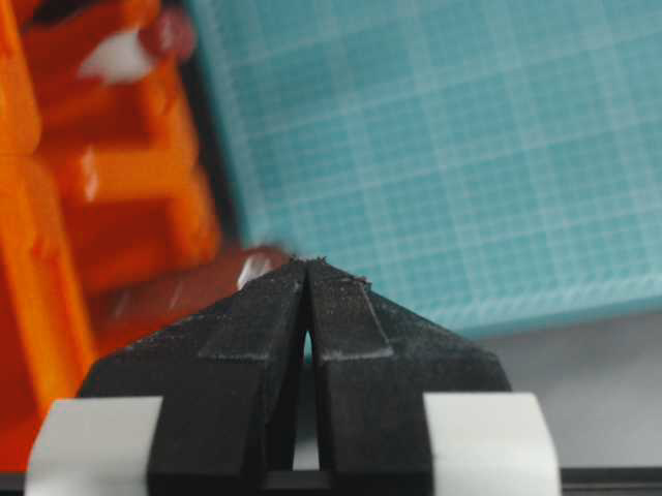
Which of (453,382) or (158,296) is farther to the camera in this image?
(158,296)

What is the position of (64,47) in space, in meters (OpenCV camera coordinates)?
(-0.116, -0.090, 0.299)

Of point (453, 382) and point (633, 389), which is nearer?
point (453, 382)

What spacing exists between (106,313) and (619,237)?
0.908 feet

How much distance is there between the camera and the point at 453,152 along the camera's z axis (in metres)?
0.390

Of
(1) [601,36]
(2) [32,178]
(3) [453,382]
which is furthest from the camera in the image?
(1) [601,36]

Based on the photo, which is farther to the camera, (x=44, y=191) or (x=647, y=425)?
(x=647, y=425)

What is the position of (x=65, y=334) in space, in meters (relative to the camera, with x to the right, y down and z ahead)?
(-0.074, 0.027, 0.193)

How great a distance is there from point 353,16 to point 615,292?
0.741 ft

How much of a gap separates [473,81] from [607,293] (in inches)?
5.72

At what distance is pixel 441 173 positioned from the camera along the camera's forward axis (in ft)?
1.292

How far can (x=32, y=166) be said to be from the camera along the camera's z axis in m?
0.192

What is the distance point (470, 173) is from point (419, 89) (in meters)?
0.059

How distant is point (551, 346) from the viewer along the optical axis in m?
0.443

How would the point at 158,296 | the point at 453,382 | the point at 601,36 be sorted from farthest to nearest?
the point at 601,36 → the point at 158,296 → the point at 453,382

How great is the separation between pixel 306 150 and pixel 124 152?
17.3cm

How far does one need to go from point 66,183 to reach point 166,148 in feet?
0.156

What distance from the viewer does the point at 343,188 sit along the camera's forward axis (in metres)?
0.414

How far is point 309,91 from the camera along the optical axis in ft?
1.361

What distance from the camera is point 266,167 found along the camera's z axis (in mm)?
428

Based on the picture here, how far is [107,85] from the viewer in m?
0.287

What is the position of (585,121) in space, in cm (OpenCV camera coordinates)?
(15.0, -6.9, 36.9)

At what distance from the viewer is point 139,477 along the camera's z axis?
6.4cm
